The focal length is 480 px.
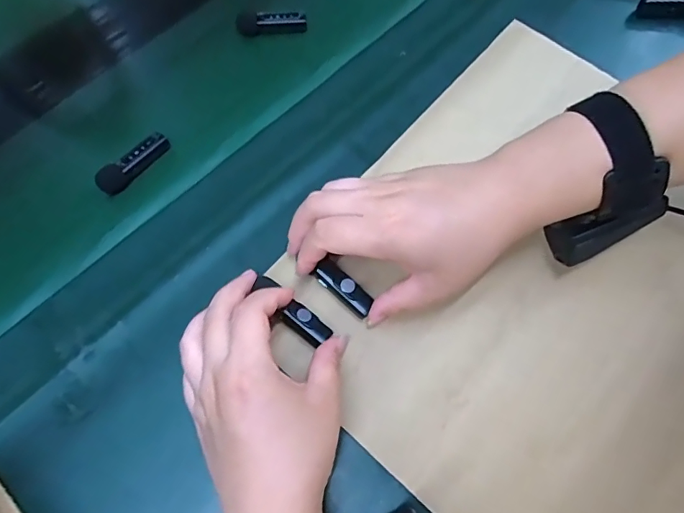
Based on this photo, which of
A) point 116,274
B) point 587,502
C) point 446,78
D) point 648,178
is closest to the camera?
point 648,178

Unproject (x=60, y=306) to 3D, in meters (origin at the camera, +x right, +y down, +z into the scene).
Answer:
(-0.201, 0.035, 0.339)

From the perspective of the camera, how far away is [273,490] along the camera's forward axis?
0.766ft

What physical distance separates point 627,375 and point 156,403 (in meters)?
0.31

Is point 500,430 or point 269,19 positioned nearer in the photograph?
point 500,430

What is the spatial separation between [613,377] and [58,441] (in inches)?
14.28

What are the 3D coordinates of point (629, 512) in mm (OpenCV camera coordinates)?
(169, 151, 288)

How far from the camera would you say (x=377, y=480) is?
0.977ft

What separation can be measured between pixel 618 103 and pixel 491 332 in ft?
0.52

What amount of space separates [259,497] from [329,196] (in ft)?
0.56

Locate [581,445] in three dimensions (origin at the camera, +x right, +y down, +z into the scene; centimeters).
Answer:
(14.8, 11.7, 30.2)

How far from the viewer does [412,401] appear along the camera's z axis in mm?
316

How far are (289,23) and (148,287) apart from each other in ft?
0.88

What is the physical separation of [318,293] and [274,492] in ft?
0.45

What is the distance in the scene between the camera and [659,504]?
290 mm

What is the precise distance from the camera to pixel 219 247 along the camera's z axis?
35.5 cm

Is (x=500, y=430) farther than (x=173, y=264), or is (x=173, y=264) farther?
(x=173, y=264)

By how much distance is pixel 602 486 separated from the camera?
0.963 ft

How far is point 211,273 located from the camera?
34.9 cm

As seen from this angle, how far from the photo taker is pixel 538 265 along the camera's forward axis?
34.2cm

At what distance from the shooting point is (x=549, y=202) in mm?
272

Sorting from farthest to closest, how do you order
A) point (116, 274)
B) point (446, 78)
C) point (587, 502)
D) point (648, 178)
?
1. point (446, 78)
2. point (116, 274)
3. point (587, 502)
4. point (648, 178)

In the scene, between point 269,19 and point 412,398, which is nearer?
point 412,398
